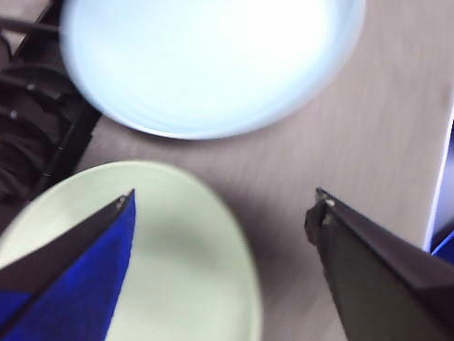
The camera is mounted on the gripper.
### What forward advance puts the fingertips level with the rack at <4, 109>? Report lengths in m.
It's 0.172 metres.

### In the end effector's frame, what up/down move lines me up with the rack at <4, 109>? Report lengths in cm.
It's 2.8 centimetres down.

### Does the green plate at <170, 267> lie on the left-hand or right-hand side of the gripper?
Left, that's it.

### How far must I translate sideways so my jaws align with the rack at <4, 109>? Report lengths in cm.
Best guess: 15.8 centimetres to the left.

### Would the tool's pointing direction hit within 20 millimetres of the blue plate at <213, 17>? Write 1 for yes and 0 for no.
0

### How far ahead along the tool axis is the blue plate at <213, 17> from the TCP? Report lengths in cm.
23.5 centimetres.

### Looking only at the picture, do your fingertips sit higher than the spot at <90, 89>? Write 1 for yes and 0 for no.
0.

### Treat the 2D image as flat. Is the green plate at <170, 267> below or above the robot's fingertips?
The green plate at <170, 267> appears below the robot's fingertips in the 2D image.

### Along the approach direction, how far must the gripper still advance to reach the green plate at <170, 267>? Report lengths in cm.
12.7 centimetres.

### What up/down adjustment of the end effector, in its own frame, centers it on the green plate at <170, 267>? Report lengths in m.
You'd move 0.130 metres down.

